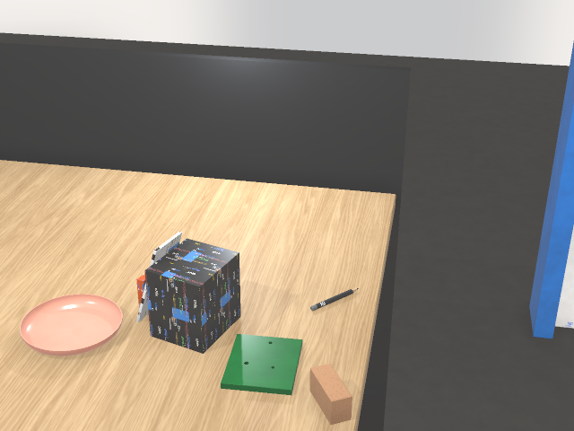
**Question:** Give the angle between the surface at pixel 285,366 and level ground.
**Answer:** 0°.

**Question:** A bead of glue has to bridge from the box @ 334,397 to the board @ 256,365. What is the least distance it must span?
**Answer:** 2.2 centimetres.

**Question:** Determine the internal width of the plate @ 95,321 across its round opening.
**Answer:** 14.1 centimetres.

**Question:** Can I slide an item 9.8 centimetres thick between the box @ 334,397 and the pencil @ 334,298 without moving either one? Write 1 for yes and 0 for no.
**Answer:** 1

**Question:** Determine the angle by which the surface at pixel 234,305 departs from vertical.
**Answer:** 0°.

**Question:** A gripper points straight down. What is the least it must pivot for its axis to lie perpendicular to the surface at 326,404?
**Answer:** 90°.

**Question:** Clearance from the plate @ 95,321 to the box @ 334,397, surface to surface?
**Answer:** 29.0 centimetres.

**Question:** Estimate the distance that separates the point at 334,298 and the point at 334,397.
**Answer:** 27.1 centimetres.

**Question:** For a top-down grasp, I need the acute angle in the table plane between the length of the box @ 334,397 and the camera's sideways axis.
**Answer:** 70°.

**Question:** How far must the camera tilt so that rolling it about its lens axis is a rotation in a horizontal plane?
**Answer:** 63°.

